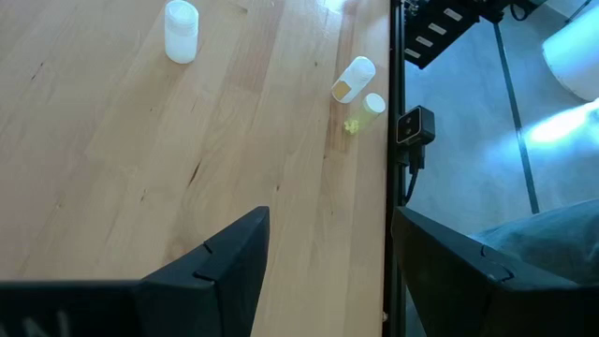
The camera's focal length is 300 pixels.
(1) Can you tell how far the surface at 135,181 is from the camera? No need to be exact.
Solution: 286 mm
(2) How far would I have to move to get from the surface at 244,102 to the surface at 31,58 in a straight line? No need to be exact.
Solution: 207 mm
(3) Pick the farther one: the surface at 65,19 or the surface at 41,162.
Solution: the surface at 65,19
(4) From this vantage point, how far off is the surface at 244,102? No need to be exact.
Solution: 363 mm
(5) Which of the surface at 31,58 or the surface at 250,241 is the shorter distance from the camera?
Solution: the surface at 250,241
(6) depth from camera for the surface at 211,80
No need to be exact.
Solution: 356 mm
